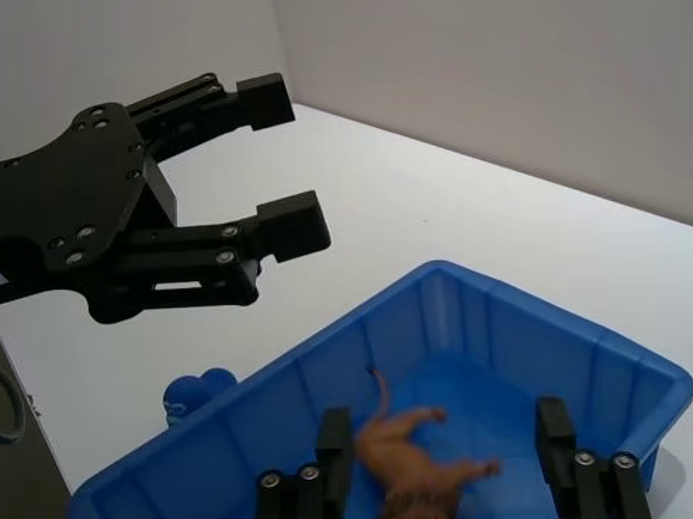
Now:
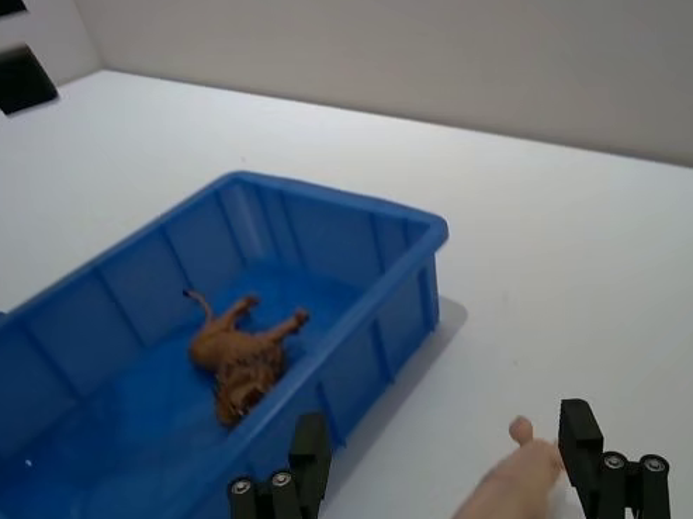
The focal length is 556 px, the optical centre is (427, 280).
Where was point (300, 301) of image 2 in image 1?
[487, 413]
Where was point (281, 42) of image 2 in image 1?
[476, 101]
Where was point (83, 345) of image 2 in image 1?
[270, 434]
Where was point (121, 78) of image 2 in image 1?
[309, 113]
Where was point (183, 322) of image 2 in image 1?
[362, 414]
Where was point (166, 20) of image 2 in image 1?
[362, 65]
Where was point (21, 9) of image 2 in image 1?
[291, 116]
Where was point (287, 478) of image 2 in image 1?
on the gripper
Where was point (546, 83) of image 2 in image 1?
out of view
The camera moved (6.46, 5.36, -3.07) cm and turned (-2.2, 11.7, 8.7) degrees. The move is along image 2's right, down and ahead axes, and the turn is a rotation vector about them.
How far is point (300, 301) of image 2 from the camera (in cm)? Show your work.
Match in image 1: (487, 413)
Lens distortion: small
With the camera's turn undone = (487, 413) rotated by (2.2, -11.7, -8.7) degrees = (391, 388)
Parallax in x = 391 - 300 = 91 px
Pixels from centre = 391 - 427 = -36 px
Depth = (focal length * move right - pixels from centre * move ahead) / parallax = (556 * 6.46 - (-36) * (-3.07)) / 91 = (3591.76 - 110.52) / 91 = 3481.24 / 91 = 38.3 cm
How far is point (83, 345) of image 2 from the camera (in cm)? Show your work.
Match in image 1: (270, 434)
Lens distortion: small
With the camera's turn undone = (270, 434) rotated by (2.2, -11.7, -8.7) degrees = (167, 455)
Parallax in y = 455 - 345 = 110 px
Pixels from centre = 455 - 280 = 175 px
Depth = (focal length * move down - pixels from centre * move ahead) / parallax = (556 * 5.36 - 175 * (-3.07)) / 110 = (2980.16 - (-537.25)) / 110 = 3517.41 / 110 = 32.0 cm
